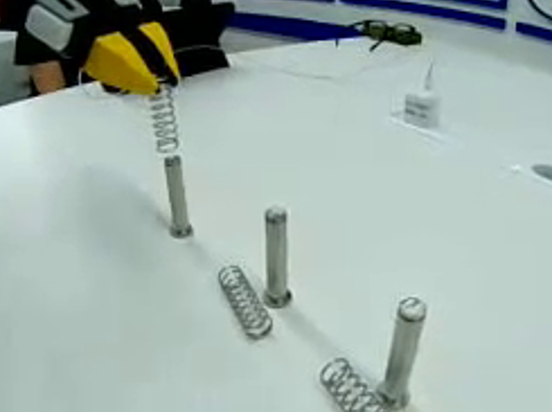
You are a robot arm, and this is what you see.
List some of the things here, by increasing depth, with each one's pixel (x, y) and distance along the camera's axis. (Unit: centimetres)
- metal pin: [395, 388], 19.8 cm
- metal pin: [278, 293], 26.6 cm
- metal pin: [181, 228], 33.3 cm

